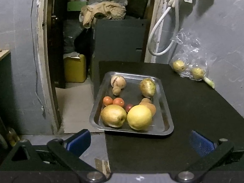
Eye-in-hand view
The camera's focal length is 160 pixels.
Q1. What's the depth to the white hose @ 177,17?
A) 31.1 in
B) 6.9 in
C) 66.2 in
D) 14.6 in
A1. A) 31.1 in

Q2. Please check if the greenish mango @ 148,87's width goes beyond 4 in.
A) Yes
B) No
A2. B) No

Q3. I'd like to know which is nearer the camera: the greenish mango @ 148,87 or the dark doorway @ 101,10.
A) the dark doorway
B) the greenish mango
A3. B) the greenish mango

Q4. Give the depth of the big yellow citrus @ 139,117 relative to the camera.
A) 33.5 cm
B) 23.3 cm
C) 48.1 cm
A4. A) 33.5 cm

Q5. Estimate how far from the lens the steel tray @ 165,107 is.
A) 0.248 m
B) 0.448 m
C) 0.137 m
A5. B) 0.448 m

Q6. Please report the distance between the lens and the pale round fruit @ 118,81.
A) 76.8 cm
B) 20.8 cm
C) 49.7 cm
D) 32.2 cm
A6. C) 49.7 cm

